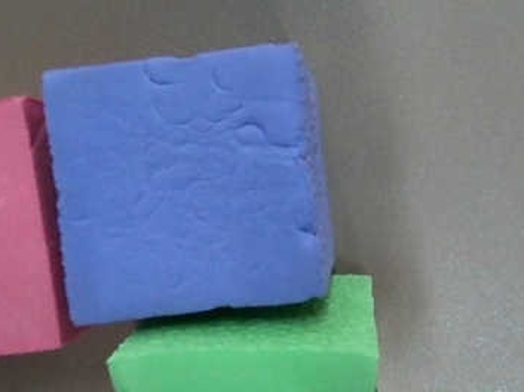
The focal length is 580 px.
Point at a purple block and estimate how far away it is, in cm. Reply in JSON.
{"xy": [189, 159], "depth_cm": 11.9}
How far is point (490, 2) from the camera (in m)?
0.179
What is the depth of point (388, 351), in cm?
18.4
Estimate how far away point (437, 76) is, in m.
0.181
